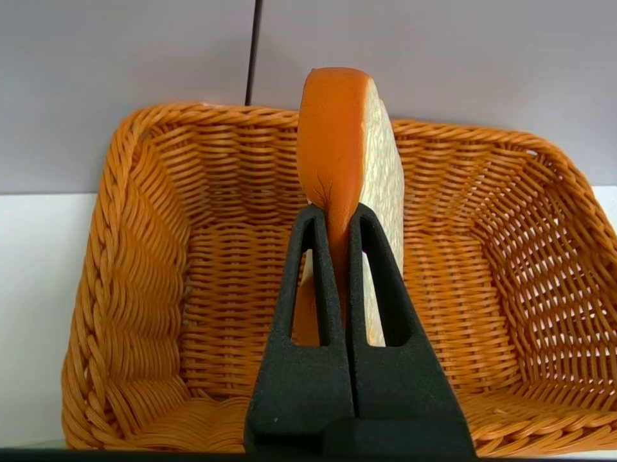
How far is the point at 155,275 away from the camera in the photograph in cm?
22.9

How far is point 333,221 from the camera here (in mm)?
110

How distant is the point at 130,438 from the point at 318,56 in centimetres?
20.6

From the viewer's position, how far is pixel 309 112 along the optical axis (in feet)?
0.407

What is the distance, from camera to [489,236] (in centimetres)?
32.1

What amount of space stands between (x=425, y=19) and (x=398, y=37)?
16mm

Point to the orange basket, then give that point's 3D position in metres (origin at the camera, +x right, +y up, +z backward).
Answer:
[150,256], at (-0.088, -0.014, -0.229)

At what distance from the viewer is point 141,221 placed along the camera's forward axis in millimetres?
219

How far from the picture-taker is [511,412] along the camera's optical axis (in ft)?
0.683

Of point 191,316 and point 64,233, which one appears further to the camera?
point 64,233

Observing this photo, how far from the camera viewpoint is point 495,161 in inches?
11.64

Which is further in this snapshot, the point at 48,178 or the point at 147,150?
the point at 48,178

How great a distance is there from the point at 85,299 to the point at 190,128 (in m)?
0.119

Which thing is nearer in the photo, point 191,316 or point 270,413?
point 270,413

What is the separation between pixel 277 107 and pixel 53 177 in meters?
0.162

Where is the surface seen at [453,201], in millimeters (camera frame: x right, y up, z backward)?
(108, 22, -315)

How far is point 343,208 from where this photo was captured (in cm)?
11.1

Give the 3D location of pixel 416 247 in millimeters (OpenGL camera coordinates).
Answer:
(82, -12, -318)
